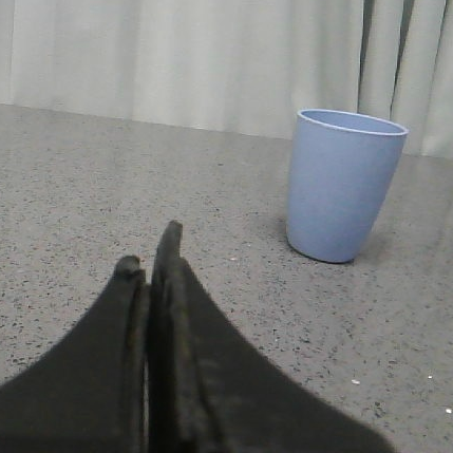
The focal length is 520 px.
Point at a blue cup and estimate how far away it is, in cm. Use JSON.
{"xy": [343, 185], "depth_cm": 36.5}
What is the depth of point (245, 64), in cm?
76.8
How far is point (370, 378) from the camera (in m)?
0.270
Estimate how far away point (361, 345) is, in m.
0.297
